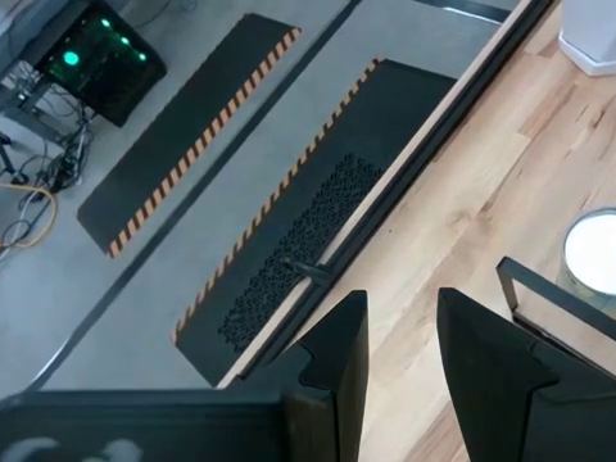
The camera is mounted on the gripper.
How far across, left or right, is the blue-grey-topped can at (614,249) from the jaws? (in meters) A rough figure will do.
right by 0.17 m
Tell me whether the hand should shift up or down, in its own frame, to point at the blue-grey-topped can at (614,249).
down
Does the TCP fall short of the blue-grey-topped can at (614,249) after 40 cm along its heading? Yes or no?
no
